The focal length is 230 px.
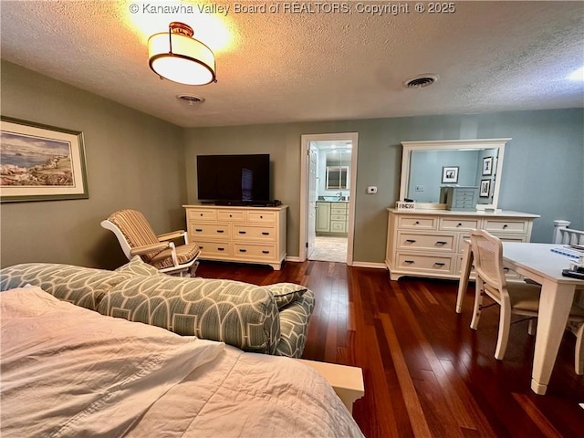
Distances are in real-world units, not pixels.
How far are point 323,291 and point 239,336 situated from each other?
2087 mm

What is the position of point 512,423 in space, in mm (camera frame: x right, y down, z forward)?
(1142, 1062, 1207)

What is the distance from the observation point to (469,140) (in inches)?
117

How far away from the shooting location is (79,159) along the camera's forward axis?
7.67 feet

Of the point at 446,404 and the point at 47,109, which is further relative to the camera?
the point at 47,109

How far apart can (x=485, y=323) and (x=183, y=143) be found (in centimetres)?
449

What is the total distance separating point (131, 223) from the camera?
8.07ft

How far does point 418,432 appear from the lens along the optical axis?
116 centimetres

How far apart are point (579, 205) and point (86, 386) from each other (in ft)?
15.3

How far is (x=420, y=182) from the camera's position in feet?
10.6

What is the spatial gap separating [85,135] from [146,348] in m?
2.76

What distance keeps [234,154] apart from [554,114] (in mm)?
4170

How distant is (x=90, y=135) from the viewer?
2.44 meters

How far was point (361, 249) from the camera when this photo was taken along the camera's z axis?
3535 mm

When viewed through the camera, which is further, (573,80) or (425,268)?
(425,268)

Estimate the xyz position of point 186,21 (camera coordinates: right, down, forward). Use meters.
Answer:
(-0.63, -1.18, 1.39)

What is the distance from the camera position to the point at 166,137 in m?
3.46

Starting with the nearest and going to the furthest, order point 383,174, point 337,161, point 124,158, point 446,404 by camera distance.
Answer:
point 446,404 < point 124,158 < point 383,174 < point 337,161

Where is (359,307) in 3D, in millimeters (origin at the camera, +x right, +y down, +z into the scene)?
(683, 894, 2340)

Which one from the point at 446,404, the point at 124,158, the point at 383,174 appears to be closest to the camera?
the point at 446,404

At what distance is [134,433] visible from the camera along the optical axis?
0.48 m

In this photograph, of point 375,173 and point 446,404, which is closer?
point 446,404

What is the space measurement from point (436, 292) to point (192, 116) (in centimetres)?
383
